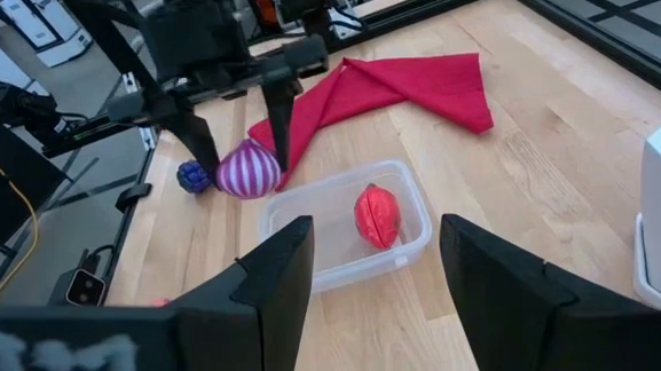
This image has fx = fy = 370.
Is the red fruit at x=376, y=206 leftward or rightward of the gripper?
right

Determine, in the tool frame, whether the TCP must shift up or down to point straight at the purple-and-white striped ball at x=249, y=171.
down

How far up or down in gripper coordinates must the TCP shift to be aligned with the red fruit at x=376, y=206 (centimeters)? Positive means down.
11.7

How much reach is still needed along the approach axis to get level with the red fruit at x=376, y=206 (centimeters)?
24.4

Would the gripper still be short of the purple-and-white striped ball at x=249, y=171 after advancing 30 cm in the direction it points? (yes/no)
No

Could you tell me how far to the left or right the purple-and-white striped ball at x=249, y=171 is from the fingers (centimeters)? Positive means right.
-8.4

